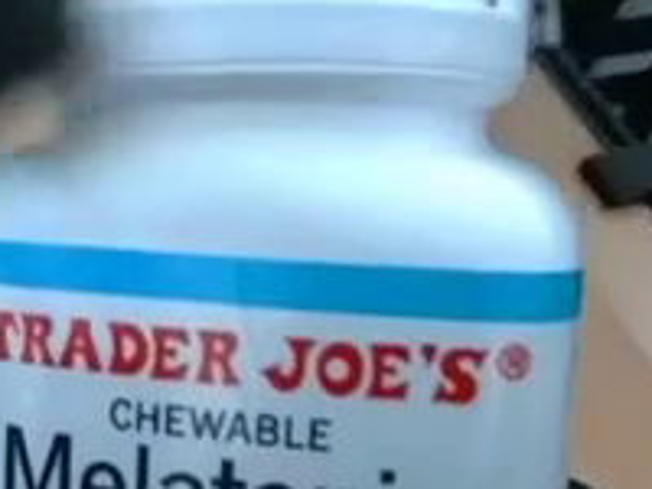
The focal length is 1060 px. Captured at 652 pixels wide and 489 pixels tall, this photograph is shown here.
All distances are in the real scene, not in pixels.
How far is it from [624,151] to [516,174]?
0.402 meters

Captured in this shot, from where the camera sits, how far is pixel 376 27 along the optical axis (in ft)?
0.252

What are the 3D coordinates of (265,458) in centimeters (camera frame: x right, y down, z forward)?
(-0.4, 1.5, 7.4)

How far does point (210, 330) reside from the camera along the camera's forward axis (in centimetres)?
7.4

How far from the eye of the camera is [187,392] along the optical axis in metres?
0.074

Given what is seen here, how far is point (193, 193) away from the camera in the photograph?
7.4 cm

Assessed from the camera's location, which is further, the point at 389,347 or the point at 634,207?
the point at 634,207

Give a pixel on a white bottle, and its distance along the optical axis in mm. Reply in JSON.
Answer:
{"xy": [236, 356], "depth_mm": 74}

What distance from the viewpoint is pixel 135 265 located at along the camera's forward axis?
0.243 ft

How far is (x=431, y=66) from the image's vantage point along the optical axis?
7.9 centimetres

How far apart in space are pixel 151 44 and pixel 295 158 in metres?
0.013

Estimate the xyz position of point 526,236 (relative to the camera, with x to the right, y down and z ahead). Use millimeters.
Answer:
(13, 0, 76)

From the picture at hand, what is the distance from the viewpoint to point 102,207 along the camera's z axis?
0.075 meters

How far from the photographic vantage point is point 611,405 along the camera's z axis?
37.9cm

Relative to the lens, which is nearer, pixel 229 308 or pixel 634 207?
pixel 229 308
